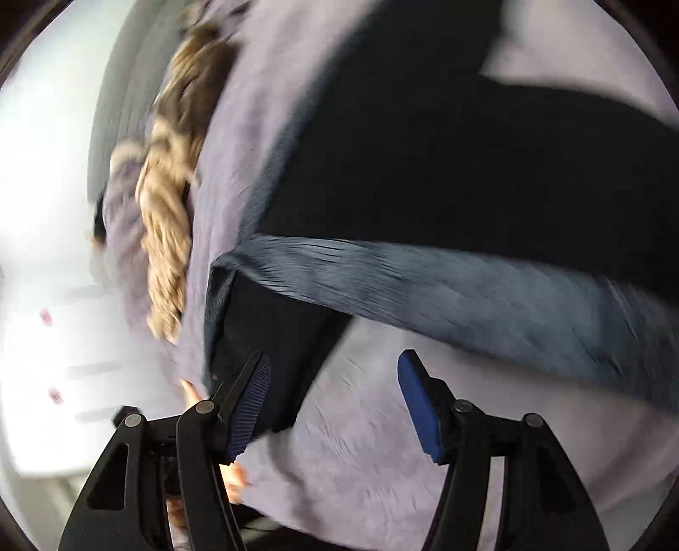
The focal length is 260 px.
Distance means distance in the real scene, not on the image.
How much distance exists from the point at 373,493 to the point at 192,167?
2.045ft

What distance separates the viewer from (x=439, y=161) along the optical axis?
5.13 inches

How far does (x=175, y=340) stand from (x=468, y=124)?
0.823 meters

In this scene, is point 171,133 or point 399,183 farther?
point 171,133

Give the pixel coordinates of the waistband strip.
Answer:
(446, 293)

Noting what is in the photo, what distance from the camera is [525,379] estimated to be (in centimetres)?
10.6

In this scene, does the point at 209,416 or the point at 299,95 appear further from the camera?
the point at 299,95

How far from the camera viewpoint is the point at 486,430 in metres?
0.063

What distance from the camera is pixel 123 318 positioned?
89.4 centimetres

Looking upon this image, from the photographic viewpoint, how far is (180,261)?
0.525 meters

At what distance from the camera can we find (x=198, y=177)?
0.412 metres

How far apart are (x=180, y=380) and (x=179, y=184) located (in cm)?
60.0

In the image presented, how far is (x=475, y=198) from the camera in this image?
0.120 metres

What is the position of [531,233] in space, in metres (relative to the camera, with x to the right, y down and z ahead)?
(0.100, -0.029, 0.102)

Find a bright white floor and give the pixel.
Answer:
[47, 276]

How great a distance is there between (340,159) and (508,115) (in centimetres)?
12.1

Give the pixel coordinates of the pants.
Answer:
(467, 170)

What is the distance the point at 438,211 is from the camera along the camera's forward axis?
13.4 cm

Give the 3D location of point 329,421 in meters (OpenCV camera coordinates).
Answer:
(-0.003, 0.115, 0.209)

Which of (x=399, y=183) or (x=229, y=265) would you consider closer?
(x=399, y=183)
